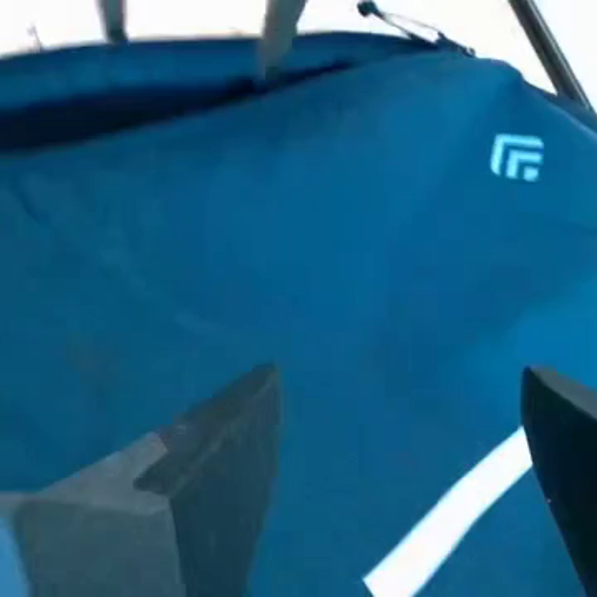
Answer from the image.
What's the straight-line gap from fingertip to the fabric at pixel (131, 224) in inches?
5.6 in

